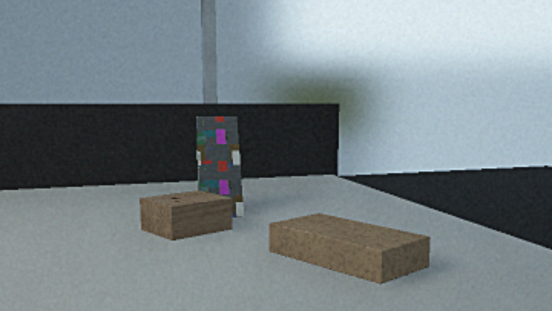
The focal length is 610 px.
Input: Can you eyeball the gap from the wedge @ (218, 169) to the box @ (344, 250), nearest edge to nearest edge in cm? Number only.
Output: 14.1
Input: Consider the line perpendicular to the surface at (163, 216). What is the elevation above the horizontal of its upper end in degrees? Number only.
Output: 0
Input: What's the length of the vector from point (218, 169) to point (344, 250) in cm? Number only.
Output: 29.4
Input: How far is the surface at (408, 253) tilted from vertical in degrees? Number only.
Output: 1
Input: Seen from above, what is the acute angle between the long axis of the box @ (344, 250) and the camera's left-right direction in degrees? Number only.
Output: 48
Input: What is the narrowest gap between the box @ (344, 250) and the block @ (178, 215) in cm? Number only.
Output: 9.9
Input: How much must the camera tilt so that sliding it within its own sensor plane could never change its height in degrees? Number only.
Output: 83
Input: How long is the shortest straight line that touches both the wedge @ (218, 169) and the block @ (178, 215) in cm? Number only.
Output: 0.7
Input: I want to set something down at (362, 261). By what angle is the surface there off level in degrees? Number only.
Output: 90
